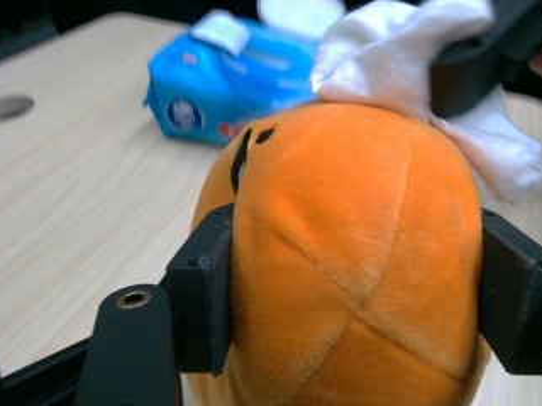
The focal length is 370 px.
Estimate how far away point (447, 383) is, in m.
0.08
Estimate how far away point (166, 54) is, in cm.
29.9
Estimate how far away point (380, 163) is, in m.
0.08
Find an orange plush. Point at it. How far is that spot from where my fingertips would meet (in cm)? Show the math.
Where the fingertips would meet: at (348, 227), depth ≈ 11.4 cm
Orange plush: at (344, 181), depth ≈ 7.9 cm
Ahead = object depth - fingertip depth = 7.9 - 11.4 = -3.5 cm
Right of the fingertips ≈ -0.4 cm
Down from the fingertips ≈ -1.2 cm
Total distance = √(ahead² + right² + down²) = √((-3.5)² + (-0.4)² + (-1.2)²) = 3.7 cm
